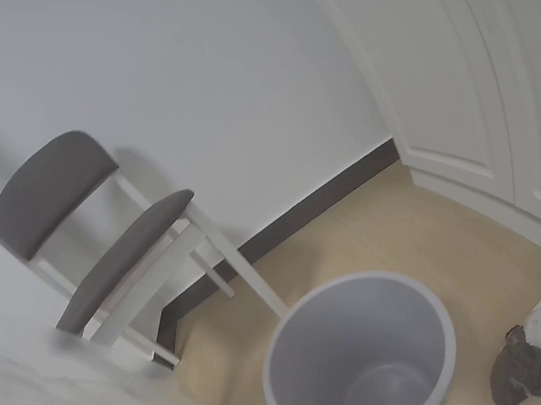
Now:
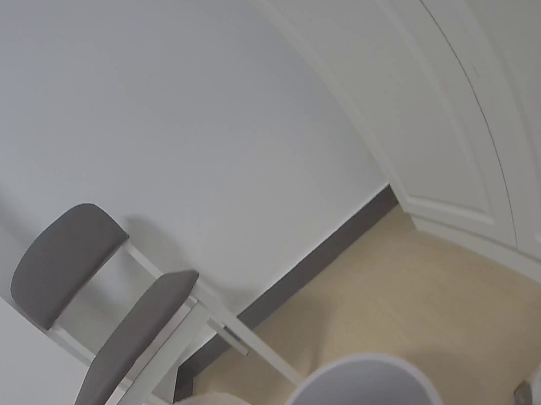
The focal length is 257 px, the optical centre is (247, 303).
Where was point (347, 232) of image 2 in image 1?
[343, 181]
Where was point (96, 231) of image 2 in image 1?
[84, 159]
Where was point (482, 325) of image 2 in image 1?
[474, 275]
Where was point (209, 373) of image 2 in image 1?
[194, 315]
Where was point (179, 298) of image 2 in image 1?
[171, 216]
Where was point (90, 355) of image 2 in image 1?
[71, 287]
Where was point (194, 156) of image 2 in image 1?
[193, 87]
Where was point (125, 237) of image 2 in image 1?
[115, 167]
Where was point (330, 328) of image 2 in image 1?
[320, 272]
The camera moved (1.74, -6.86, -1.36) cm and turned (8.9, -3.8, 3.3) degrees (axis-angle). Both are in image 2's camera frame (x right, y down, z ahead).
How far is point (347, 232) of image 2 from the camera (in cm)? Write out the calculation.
Match in image 1: (343, 181)
Lens distortion: too large to triangulate
Estimated depth ≈ 92.1 cm
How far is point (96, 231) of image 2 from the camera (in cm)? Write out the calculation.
Match in image 1: (84, 159)
Lens distortion: too large to triangulate
Estimated depth ≈ 68.3 cm
